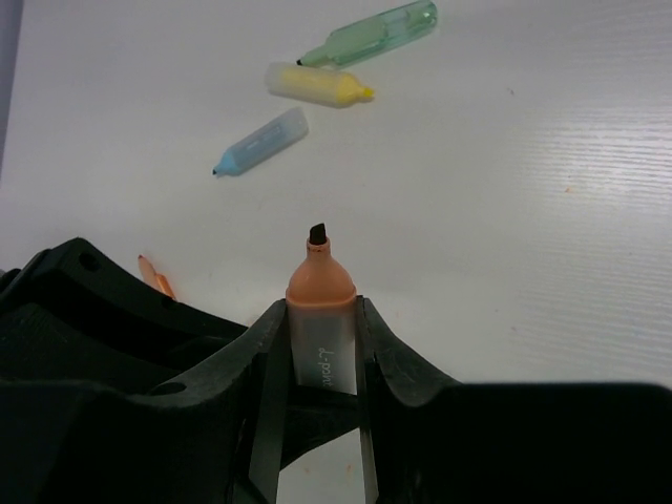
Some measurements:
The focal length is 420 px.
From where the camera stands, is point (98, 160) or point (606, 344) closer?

point (606, 344)

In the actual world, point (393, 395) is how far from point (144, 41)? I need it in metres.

0.512

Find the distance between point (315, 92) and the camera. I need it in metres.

0.334

